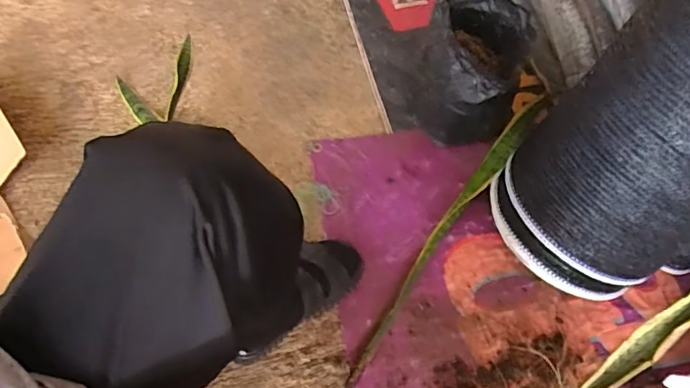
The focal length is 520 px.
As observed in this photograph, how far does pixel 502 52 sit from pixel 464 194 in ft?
0.841

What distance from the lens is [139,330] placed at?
360 millimetres

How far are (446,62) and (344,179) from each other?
247 mm

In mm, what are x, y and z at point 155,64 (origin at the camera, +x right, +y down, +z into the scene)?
(-355, -243, 971)

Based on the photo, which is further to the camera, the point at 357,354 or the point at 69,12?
the point at 69,12

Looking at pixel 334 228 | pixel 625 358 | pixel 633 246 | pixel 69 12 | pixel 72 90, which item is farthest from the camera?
pixel 69 12

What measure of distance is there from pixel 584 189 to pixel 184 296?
518mm

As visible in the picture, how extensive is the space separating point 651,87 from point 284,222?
43.1 centimetres

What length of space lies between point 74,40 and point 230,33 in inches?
11.44

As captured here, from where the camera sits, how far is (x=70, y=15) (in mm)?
1014

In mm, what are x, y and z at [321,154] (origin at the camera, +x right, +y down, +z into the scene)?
(-40, -67, 892)

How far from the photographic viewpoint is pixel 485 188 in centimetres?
86.8

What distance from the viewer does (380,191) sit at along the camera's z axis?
0.871 m

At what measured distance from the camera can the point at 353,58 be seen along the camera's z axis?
1.022m

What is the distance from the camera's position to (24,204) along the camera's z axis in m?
0.796

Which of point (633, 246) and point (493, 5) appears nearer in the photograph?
point (633, 246)

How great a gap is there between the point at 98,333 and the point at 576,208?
1.880ft

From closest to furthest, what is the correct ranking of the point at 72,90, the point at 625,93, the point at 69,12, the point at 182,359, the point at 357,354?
the point at 182,359 → the point at 625,93 → the point at 357,354 → the point at 72,90 → the point at 69,12

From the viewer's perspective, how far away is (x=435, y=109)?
0.856m

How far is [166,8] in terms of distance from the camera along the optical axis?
1048 millimetres

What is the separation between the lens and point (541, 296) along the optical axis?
0.810 m

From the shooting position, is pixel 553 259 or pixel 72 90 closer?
pixel 553 259

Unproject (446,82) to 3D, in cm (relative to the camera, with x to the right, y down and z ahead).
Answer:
(15.6, -17.1, 79.7)
